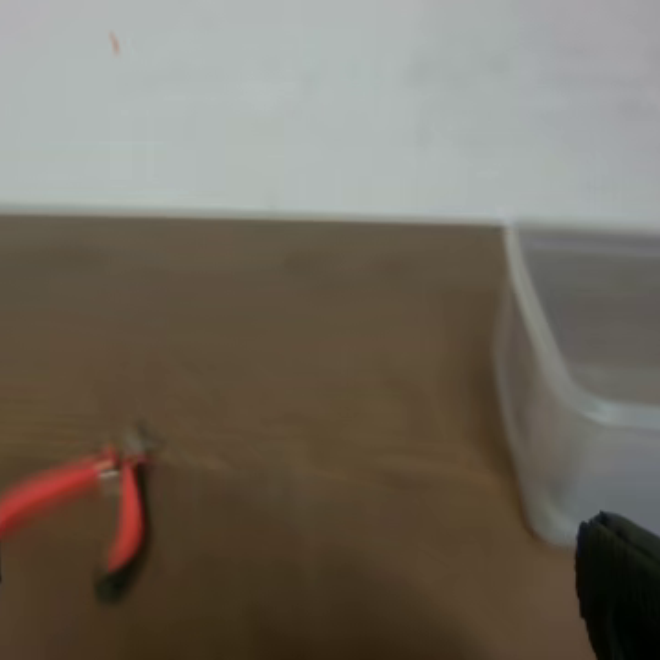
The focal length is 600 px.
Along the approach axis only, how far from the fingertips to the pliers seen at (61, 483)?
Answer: Around 18 cm forward.
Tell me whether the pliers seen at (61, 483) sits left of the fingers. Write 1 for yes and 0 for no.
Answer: 1
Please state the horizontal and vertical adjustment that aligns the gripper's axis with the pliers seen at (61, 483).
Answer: The gripper should go 12 cm left and 14 cm down.
